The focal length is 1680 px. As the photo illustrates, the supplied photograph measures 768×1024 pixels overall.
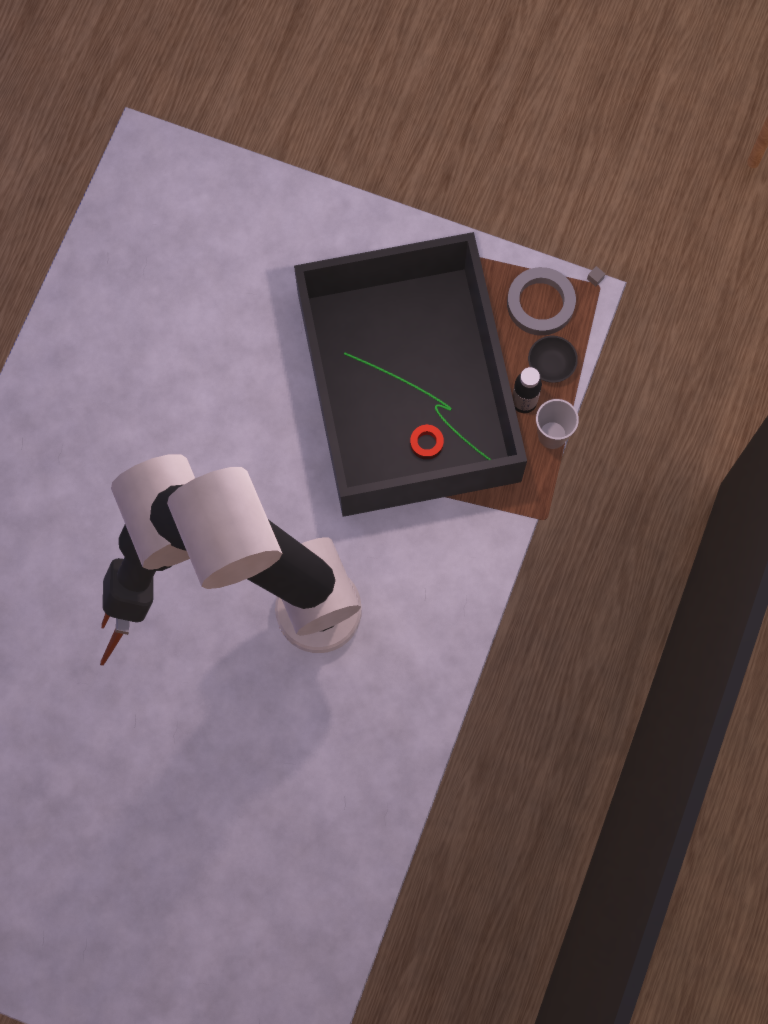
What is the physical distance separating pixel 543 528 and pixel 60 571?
1252 millimetres

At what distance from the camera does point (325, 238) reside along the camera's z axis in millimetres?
2878

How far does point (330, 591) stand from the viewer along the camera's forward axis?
2.467 meters

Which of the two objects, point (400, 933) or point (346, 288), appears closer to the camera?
point (346, 288)

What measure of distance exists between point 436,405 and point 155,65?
5.093 feet

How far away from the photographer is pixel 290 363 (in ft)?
9.247

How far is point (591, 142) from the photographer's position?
3.863 metres

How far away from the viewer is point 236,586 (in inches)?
107.02

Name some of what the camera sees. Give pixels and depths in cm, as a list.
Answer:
- cup (556, 422): 278.2 cm

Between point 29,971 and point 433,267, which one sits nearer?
point 29,971

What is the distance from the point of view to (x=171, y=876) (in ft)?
8.523

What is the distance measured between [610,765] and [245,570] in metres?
1.649

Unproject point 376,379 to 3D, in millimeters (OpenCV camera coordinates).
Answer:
(-13, -222, 2806)

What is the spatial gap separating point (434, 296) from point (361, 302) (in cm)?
12.4

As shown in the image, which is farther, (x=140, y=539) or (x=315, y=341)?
(x=315, y=341)

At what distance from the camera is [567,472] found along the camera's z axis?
11.994 feet

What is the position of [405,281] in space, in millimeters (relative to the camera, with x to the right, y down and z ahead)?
(37, -392, 2852)

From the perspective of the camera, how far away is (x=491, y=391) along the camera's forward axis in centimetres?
280.0
